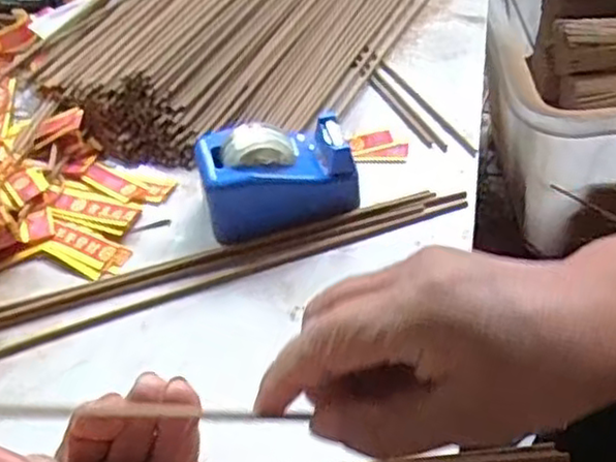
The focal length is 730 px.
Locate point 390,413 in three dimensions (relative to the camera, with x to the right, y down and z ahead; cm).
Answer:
(2.6, 5.8, 23.0)

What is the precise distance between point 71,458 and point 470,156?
13.67 inches

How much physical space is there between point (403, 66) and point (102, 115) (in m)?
0.23

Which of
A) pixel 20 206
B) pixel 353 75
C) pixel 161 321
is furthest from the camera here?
pixel 353 75

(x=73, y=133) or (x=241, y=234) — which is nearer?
(x=241, y=234)

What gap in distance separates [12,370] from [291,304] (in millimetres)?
163

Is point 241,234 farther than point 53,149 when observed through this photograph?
No

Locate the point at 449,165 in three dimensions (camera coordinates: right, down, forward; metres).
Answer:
(0.100, -0.046, 0.513)

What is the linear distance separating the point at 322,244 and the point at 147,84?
0.575 ft

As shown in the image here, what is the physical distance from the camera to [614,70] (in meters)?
0.91

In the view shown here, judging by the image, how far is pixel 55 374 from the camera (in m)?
0.43

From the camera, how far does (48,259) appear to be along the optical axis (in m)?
0.48

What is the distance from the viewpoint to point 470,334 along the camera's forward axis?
0.21 metres

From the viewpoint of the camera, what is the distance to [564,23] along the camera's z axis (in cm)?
90.4

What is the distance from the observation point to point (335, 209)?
0.48 m

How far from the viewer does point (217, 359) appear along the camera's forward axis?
17.18 inches

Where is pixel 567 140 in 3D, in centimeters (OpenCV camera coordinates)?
(26.1, -9.1, 72.0)

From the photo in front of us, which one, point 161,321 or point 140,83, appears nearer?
point 161,321

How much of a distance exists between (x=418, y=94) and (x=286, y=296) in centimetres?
20.7

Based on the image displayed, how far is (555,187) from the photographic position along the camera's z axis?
2.676 feet

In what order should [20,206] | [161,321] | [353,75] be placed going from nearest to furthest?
[161,321], [20,206], [353,75]

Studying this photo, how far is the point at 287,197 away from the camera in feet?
1.54

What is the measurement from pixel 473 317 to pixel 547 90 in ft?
2.67
